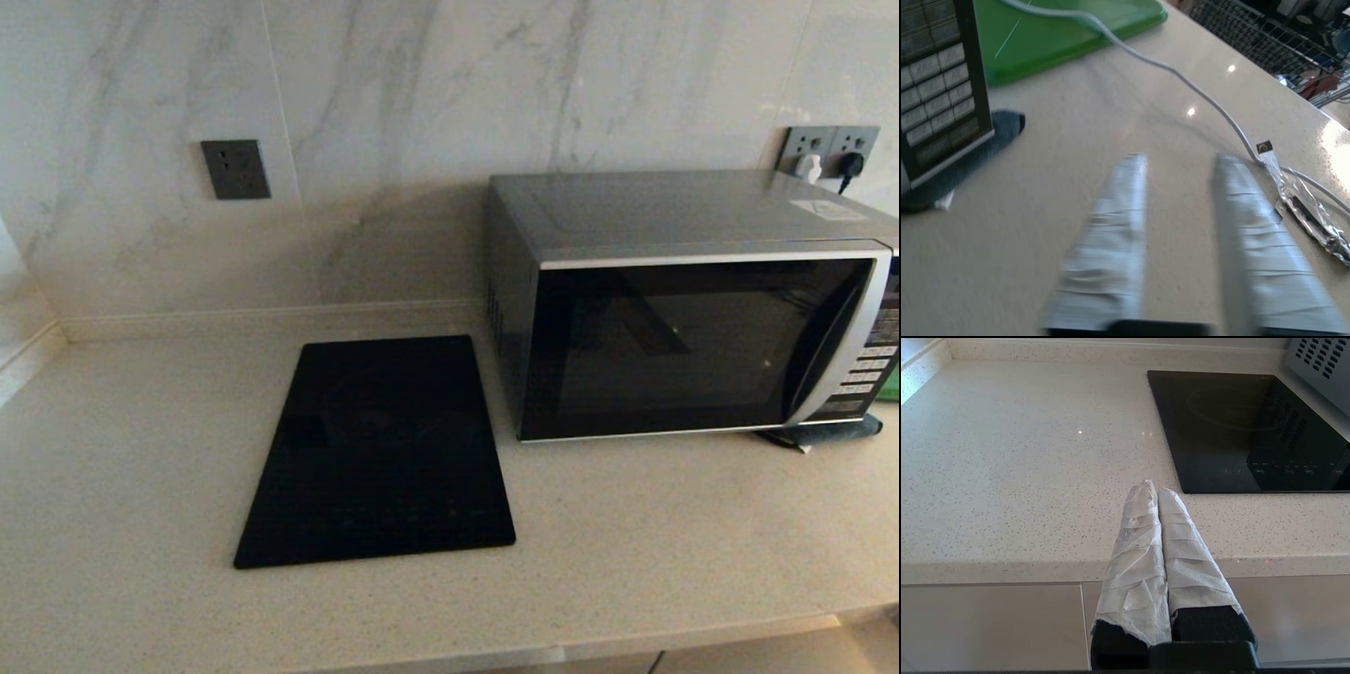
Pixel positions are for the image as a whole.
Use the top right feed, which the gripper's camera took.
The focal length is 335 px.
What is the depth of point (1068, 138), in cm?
43.8
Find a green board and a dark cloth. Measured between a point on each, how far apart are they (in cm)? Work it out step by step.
Green board: pixel (1061, 32), depth ≈ 50.7 cm
Dark cloth: pixel (968, 156), depth ≈ 36.6 cm
Offset across the image ≈ 21.1 cm
Depth offset = 50.7 - 36.6 = 14.1 cm
Straight-line distance = sqrt(offset across the image^2 + depth offset^2) = sqrt(21.1^2 + 14.1^2) = 25.4 cm
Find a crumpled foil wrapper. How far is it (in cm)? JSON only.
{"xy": [1316, 223], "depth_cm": 47.0}
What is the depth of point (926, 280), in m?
0.31
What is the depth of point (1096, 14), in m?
0.55
